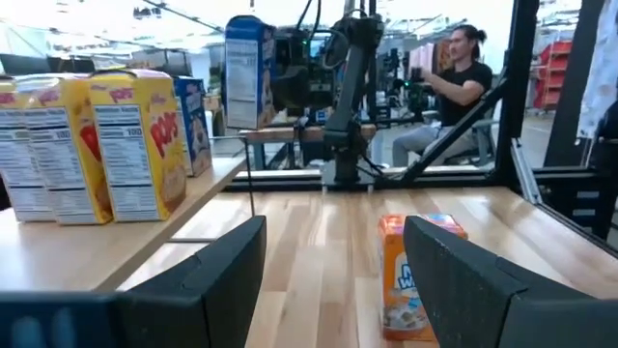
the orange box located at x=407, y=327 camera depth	31 centimetres
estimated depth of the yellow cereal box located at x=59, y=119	24 centimetres
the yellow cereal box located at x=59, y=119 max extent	12 centimetres
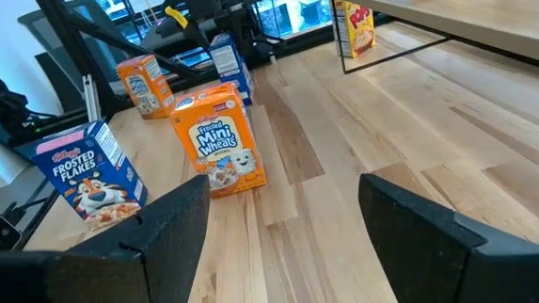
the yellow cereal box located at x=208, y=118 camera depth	32 centimetres
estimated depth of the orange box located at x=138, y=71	59 centimetres
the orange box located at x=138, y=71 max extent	13 centimetres
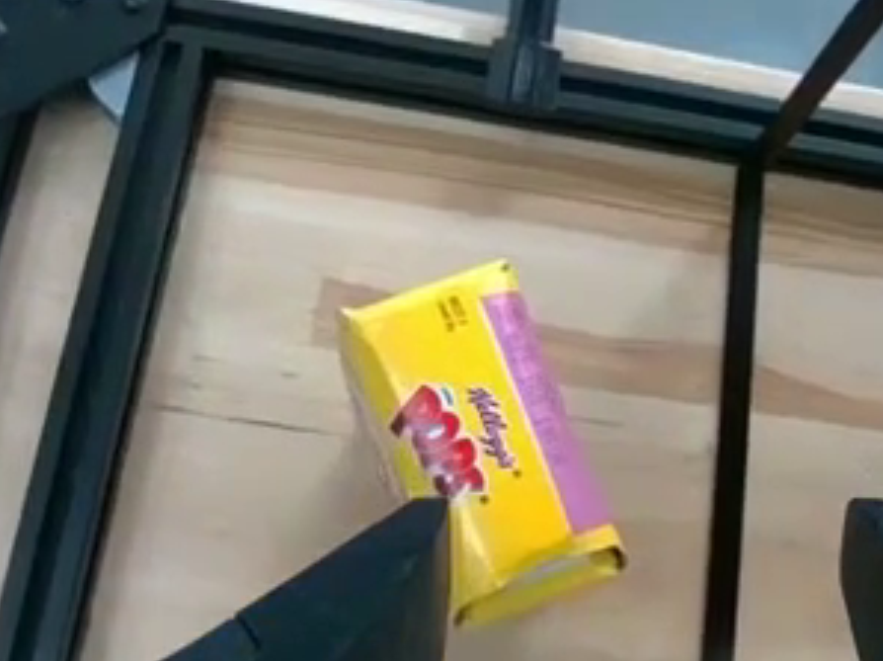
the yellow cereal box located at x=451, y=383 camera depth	21 centimetres
